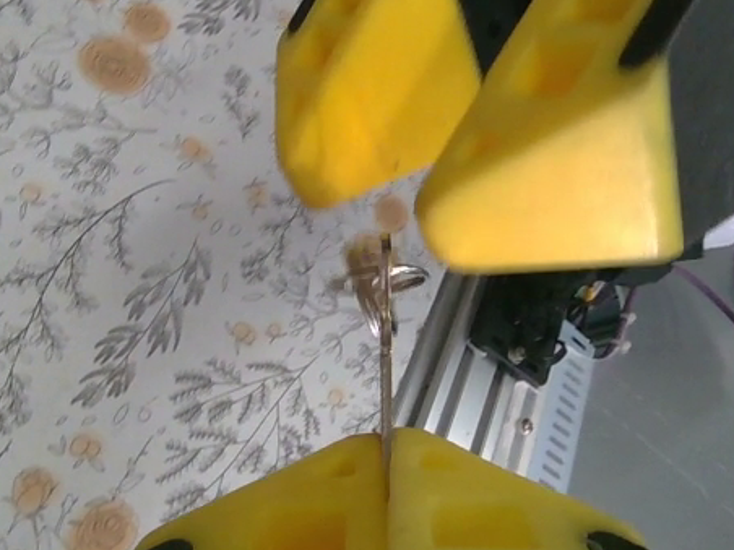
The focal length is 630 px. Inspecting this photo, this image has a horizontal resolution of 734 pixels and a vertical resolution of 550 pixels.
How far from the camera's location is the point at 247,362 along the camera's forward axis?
1.191 ft

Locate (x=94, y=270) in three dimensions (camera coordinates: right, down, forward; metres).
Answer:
(-0.143, -0.003, 0.334)

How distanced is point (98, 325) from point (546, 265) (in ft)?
0.933

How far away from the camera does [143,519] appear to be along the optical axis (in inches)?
12.36

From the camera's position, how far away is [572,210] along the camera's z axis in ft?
0.295

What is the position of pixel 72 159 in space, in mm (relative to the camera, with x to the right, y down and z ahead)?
(-161, -63, 343)

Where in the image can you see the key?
(385,373)

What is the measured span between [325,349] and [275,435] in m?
0.060

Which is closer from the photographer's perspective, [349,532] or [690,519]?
[349,532]

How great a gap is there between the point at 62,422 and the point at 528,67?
29.2cm

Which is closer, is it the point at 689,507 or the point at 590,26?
the point at 590,26

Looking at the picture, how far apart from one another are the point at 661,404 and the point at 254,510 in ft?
1.774

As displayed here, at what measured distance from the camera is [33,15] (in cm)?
35.4

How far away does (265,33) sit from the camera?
0.436 metres

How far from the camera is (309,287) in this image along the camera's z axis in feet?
1.302

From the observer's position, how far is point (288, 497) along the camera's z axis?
0.074 meters

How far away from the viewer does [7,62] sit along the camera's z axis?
1.114 feet

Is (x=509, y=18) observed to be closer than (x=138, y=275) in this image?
Yes
